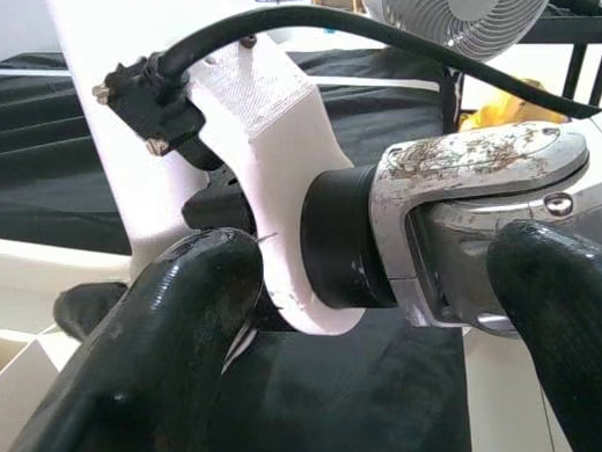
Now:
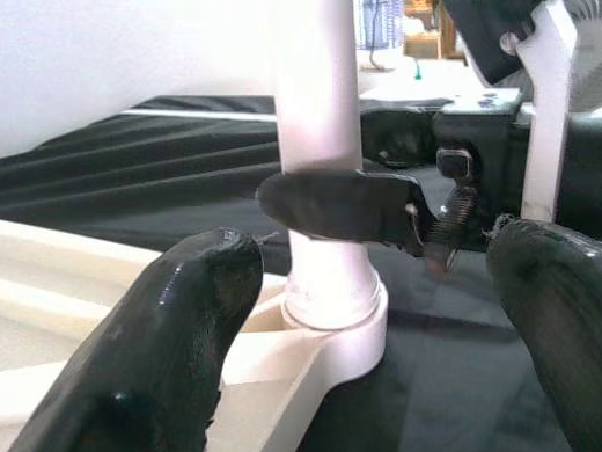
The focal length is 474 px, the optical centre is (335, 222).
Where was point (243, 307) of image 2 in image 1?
on the gripper
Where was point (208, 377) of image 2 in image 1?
on the gripper
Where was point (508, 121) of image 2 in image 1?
moved
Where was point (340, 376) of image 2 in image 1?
hidden
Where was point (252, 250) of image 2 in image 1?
on the gripper
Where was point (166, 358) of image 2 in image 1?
on the gripper
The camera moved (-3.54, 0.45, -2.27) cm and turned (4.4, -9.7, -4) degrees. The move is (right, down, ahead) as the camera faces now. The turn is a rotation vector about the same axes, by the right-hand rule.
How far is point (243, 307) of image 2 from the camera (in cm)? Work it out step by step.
Same point in image 1: it moves with the camera, so can't triangulate
Estimated depth ~ 9.1 cm
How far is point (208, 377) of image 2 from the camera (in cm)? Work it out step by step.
Same point in image 1: it moves with the camera, so can't triangulate
Estimated depth ~ 7.2 cm
